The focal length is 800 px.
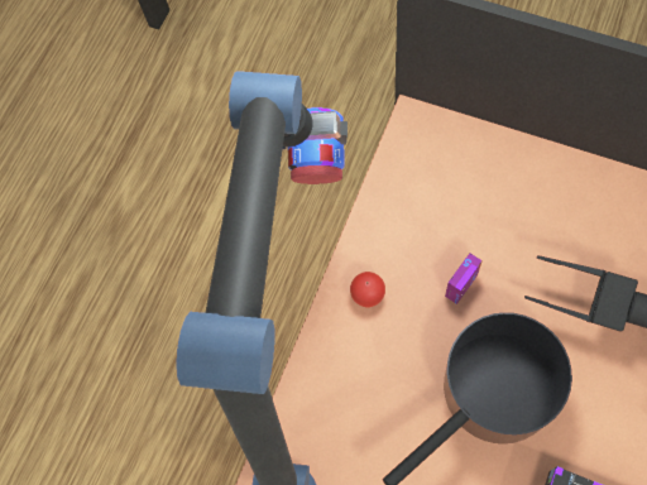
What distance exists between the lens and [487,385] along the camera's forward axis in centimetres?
137.9

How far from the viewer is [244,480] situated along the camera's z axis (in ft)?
4.434

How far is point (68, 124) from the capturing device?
2.430 meters

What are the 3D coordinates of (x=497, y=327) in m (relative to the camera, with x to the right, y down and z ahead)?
(0.301, 0.148, 1.378)

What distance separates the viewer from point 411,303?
57.08 inches

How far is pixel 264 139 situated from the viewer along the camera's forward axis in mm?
921

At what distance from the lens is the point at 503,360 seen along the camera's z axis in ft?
4.573

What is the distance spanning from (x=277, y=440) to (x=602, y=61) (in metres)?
0.807

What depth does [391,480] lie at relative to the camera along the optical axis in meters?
1.195

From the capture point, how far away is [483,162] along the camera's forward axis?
1.549 m

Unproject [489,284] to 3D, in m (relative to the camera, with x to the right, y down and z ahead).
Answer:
(0.303, 0.078, 1.453)

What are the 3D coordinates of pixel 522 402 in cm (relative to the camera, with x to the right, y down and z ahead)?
(34.2, 27.5, 136.4)

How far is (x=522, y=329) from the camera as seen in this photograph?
1.358 m
